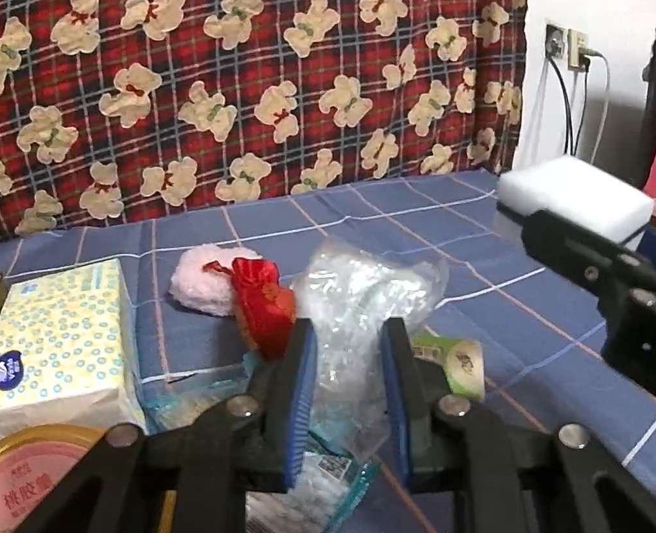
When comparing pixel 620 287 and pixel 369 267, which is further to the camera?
pixel 369 267

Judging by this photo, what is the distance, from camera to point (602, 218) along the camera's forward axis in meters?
0.119

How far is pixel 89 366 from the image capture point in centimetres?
16.0

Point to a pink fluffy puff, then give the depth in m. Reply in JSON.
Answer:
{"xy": [201, 280], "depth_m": 0.281}

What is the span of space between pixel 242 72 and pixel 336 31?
137 millimetres

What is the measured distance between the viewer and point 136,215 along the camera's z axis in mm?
459

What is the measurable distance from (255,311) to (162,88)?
1.084 ft

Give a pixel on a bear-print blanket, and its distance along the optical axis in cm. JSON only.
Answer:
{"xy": [166, 15], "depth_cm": 34.7}

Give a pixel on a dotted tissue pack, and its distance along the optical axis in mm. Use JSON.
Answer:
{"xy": [57, 351], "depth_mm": 164}

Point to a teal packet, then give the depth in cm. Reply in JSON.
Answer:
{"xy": [307, 506], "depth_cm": 14.2}

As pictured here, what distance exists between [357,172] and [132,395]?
463 millimetres

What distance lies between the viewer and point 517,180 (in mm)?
141

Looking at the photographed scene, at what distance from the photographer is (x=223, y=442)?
67 millimetres

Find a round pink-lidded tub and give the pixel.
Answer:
(19, 493)

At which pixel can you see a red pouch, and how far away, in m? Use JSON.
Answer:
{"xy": [264, 305], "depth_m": 0.203}

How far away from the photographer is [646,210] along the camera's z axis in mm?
124

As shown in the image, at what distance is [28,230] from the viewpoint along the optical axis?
0.390 m

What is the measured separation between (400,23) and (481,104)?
215 millimetres

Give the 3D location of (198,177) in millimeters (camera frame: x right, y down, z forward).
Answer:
(-165, -110, 473)

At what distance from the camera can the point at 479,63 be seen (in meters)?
0.556

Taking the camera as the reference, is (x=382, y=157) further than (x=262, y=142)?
Yes

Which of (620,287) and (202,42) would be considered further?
(202,42)

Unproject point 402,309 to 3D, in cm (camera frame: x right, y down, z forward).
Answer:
(2.4, 1.4, 12.9)
